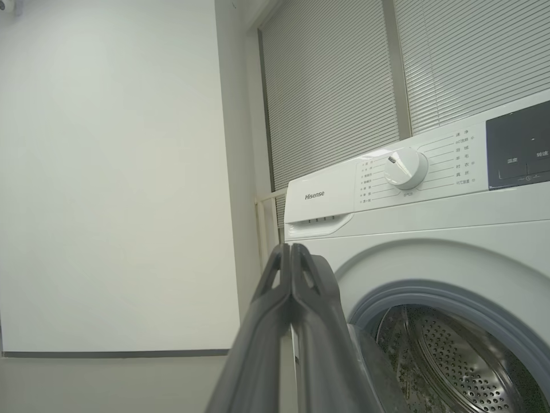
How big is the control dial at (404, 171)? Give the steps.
True size ~ 5.9 cm
Edges: (400, 189), (411, 148)
Size in pixels = sqrt((411 - 400)**2 + (189 - 148)**2) = 42 px
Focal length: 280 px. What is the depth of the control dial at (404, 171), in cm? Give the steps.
Distance = focal length * true size / size in pixels = 280 * 5.9 / 42 = 39.3 cm
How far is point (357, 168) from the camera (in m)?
0.467
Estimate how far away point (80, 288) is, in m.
1.744
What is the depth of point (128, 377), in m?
1.511
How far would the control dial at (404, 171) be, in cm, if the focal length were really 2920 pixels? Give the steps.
Distance = focal length * true size / size in pixels = 2920 * 5.9 / 42 = 410.2 cm
